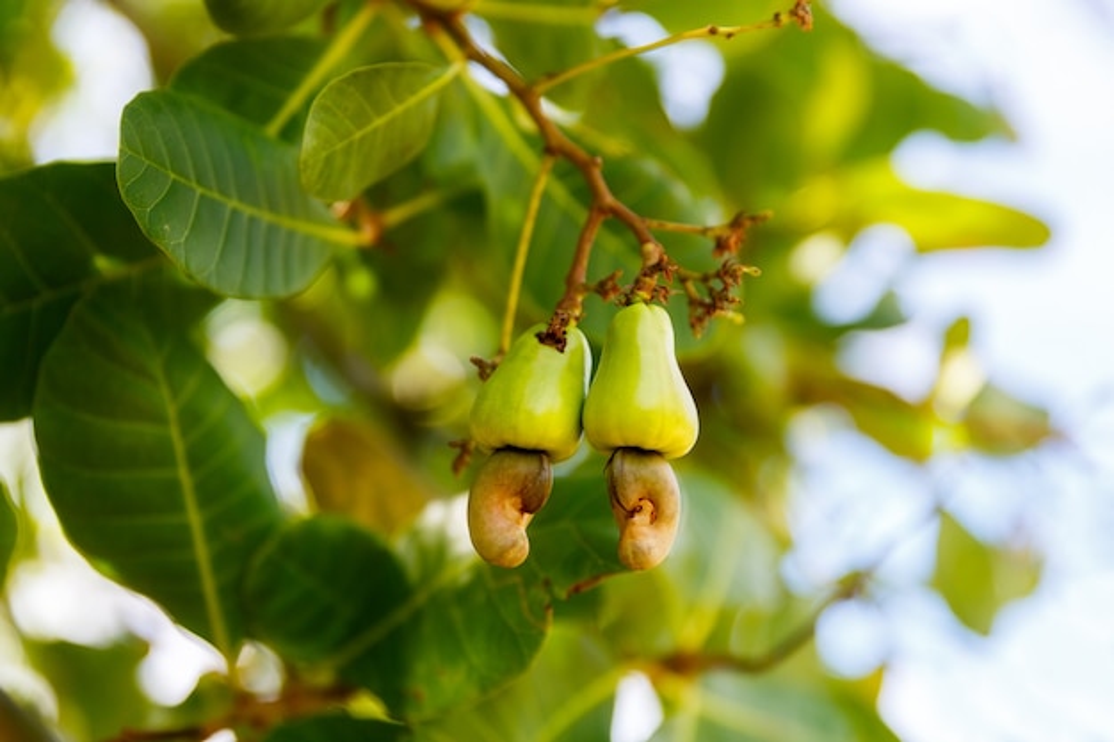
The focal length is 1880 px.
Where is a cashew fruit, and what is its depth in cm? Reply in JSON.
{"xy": [641, 388], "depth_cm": 53.6}
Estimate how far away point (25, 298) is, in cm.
63.6
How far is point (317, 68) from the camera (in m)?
0.696
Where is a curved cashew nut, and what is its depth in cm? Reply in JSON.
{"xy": [508, 504], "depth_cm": 53.5}
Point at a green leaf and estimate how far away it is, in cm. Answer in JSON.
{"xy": [152, 458], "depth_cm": 65.9}
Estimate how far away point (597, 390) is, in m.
0.546
